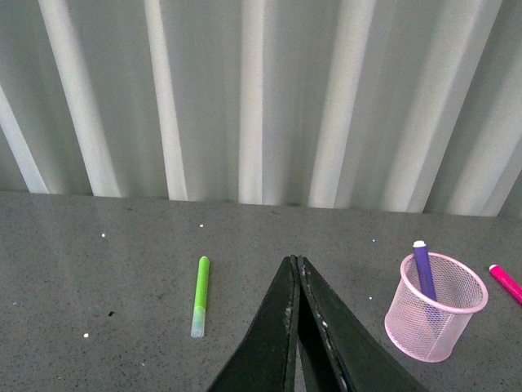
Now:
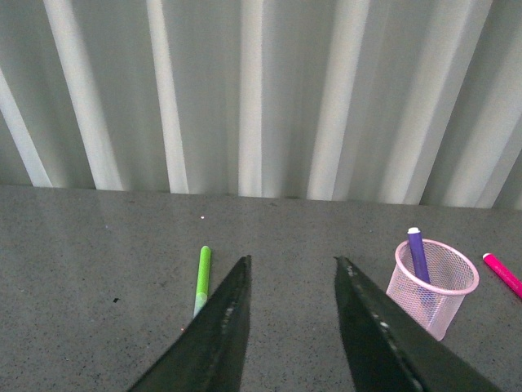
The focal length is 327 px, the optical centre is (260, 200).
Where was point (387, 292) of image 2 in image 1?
[391, 307]
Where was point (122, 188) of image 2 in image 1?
[120, 194]
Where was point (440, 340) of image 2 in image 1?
[446, 357]
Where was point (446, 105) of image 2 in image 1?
[452, 112]
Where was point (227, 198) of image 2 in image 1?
[227, 205]
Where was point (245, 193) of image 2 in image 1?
[246, 201]
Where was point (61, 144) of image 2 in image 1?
[58, 150]
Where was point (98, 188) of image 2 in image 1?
[95, 194]
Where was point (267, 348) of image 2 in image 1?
hidden
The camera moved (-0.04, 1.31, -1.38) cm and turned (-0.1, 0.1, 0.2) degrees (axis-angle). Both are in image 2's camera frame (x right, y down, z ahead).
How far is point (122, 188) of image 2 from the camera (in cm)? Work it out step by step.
Match in image 1: (120, 194)
Lens distortion: small
With the camera's turn undone = (120, 194) rotated by (0.1, -0.1, -0.2) degrees = (119, 194)
Shift in y = 194 - 188 = 6 px, too small to triangulate
Depth ≈ 67.2 cm
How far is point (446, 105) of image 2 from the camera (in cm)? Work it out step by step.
Match in image 1: (452, 112)
Lens distortion: small
With the camera's turn undone = (452, 112) rotated by (0.1, -0.1, -0.2) degrees = (451, 111)
Shift in y = 111 - 105 = 6 px, too small to triangulate
Depth ≈ 57.0 cm
